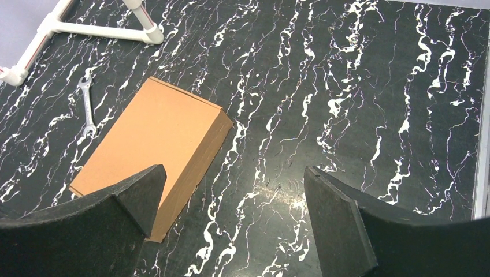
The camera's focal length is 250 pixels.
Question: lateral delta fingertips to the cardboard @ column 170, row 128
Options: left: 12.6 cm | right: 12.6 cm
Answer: left: 12.6 cm

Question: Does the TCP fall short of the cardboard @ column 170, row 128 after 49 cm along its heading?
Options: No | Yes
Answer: No

